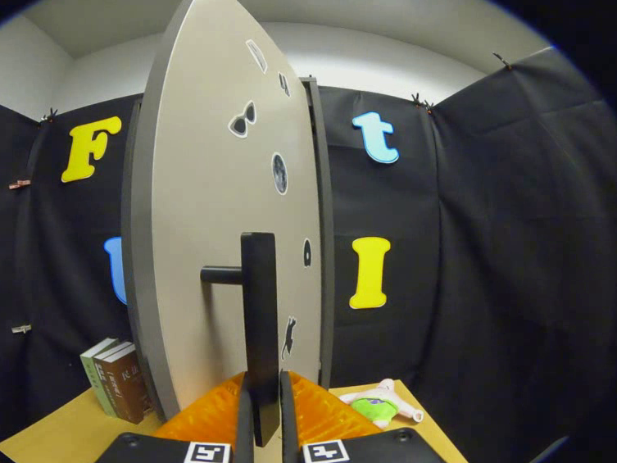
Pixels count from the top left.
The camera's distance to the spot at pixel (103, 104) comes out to 69.4 centimeters.
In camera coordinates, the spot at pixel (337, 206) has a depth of 76.8 centimeters.
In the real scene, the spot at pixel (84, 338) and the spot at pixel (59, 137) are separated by 90.9 centimeters, point to point.
